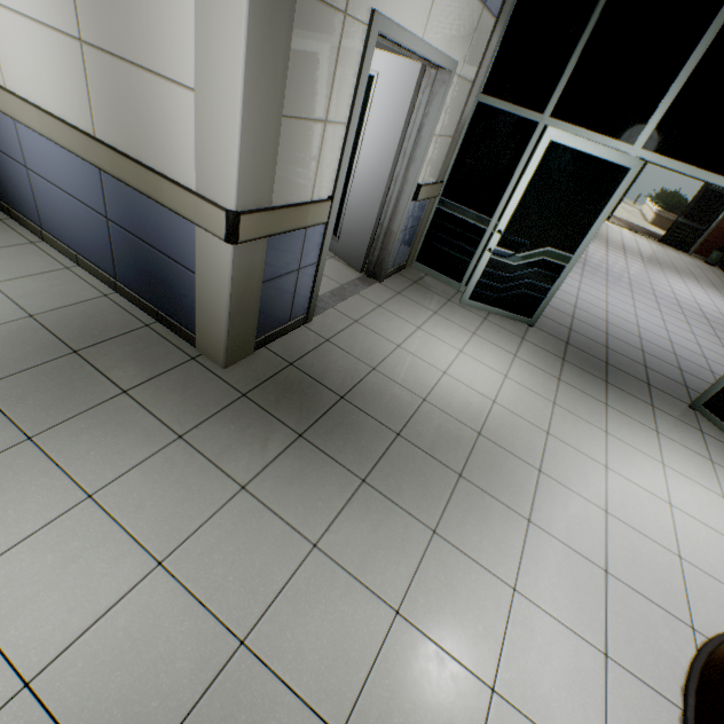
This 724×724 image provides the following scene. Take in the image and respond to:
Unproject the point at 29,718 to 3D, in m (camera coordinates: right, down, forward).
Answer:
(-1.10, 1.18, 1.21)

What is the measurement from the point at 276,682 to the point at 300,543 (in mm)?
545

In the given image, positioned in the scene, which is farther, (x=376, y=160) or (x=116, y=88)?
(x=376, y=160)

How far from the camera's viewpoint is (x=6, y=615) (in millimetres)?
1382

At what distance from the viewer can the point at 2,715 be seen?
3.94 feet

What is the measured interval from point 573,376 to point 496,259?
1566 millimetres

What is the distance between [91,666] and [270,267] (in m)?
2.17

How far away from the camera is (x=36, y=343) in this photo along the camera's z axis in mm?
2382

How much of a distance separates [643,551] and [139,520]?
120 inches

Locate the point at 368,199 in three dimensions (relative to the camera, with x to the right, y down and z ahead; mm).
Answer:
(69, -1808, 4085)

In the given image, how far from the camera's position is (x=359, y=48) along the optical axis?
217 cm

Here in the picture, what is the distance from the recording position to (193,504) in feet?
6.16

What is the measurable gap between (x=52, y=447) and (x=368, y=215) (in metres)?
3.50

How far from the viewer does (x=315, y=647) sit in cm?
156

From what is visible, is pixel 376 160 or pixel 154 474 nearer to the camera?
pixel 154 474

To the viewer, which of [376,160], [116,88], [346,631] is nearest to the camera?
[346,631]

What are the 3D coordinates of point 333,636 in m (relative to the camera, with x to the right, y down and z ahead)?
(-0.12, 1.21, 1.61)

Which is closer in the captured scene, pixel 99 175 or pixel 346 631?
pixel 346 631

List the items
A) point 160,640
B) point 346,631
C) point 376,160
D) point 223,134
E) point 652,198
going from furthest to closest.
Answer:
point 652,198, point 376,160, point 223,134, point 346,631, point 160,640

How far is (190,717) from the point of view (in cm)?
131

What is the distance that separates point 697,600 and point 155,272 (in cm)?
414

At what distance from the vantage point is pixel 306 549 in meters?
1.86

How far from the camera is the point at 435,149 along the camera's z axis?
12.7 feet
